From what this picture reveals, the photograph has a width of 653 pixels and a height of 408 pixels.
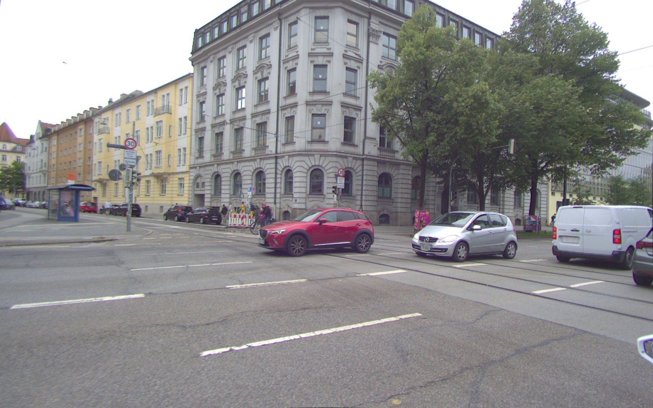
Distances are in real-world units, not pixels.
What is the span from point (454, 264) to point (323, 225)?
13.8ft

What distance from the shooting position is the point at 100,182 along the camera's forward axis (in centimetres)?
5990

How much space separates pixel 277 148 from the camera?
3096 centimetres

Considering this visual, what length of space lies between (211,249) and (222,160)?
1091 inches

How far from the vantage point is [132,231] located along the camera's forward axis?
16.2 meters

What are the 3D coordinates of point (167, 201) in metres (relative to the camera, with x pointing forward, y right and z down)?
(44.64, -21.46, -0.60)

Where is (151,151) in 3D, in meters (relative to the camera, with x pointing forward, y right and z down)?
(46.34, -24.50, -7.28)

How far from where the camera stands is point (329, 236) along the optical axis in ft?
36.8

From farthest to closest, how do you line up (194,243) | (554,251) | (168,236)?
(168,236) > (194,243) > (554,251)

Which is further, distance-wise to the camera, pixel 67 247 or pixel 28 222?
pixel 28 222

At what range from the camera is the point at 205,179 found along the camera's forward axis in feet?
127

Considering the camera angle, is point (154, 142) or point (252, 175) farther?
point (154, 142)

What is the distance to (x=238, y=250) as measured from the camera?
10.5 m

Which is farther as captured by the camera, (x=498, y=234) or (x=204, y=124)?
(x=204, y=124)

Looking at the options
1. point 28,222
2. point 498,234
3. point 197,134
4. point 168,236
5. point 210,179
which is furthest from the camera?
point 197,134

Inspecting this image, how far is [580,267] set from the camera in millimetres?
9061

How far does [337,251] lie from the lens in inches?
427

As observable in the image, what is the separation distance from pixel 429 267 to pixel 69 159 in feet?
284

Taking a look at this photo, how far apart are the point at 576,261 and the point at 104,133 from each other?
67.8 meters

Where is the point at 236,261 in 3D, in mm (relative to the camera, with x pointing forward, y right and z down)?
(8545, -2347, 1346)

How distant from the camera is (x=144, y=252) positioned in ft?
32.5

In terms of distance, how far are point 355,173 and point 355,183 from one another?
84cm

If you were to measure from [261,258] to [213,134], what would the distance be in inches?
1292
